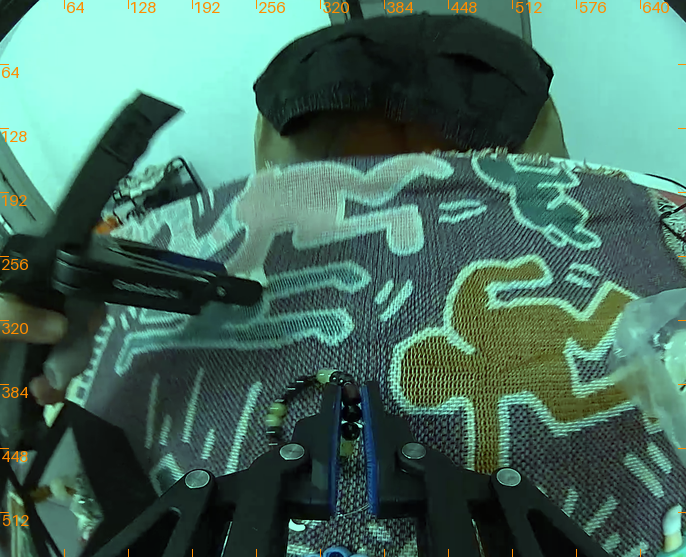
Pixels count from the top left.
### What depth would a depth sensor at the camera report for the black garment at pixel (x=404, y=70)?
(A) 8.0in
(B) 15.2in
B

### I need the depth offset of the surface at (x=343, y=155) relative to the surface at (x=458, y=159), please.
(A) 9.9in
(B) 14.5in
A

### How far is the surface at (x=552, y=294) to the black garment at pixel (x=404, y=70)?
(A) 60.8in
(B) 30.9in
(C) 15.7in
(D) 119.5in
C

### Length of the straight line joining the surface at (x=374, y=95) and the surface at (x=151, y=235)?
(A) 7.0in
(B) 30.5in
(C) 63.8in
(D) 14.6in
D

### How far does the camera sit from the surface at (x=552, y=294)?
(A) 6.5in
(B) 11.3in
A

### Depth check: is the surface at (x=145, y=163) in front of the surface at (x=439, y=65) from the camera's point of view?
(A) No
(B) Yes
A

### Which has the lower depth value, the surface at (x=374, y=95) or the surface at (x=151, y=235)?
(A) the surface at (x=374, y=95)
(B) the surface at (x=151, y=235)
B

